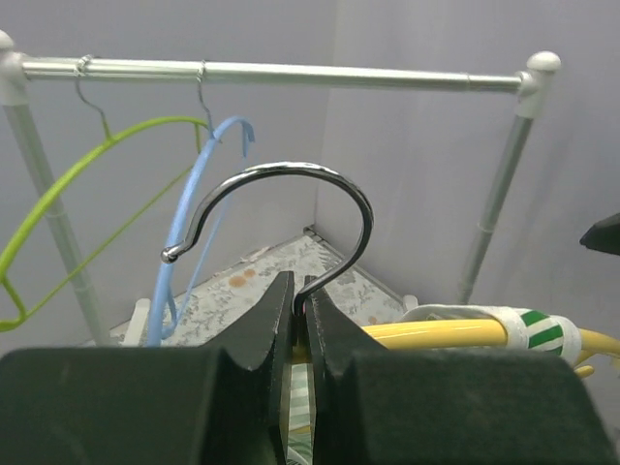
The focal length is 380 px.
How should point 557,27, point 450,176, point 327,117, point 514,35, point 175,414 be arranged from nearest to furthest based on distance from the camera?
point 175,414, point 557,27, point 514,35, point 450,176, point 327,117

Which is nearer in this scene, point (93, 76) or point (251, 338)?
point (251, 338)

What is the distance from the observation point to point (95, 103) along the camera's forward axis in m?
0.56

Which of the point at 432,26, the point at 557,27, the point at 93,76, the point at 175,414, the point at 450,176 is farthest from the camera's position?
the point at 450,176

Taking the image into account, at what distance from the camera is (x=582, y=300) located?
61.9 cm

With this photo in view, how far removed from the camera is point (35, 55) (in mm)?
490

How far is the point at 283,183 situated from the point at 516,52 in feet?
1.81

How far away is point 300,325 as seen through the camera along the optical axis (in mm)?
124

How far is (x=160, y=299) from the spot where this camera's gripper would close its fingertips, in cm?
21.7

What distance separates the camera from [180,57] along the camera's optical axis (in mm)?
612

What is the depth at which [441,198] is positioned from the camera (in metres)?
0.75

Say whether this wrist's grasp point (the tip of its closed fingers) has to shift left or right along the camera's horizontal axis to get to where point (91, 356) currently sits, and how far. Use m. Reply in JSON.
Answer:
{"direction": "left", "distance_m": 0.017}

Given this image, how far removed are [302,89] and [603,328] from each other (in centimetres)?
70.6

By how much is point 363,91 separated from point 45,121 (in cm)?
58.2

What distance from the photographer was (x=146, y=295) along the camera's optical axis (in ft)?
2.69

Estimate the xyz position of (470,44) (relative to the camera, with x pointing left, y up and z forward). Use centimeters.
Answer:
(-27.1, 31.0, 60.7)

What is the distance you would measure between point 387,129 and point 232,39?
0.35 metres

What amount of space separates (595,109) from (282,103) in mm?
536

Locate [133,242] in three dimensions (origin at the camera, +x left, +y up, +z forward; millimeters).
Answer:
(327, -13, 732)

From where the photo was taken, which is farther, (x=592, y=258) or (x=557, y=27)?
(x=592, y=258)

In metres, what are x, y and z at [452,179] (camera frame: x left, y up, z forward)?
(-0.286, 0.107, 0.720)

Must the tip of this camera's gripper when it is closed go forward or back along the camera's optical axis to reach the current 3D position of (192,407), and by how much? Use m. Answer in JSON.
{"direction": "back", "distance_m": 0.116}

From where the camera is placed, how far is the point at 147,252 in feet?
2.52

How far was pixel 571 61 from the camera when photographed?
0.52 metres

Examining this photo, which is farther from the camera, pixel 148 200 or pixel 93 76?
pixel 148 200

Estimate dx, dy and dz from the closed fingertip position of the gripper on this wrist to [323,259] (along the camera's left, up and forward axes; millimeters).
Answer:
(-55, -42, 833)

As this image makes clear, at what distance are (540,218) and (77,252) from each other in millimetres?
700
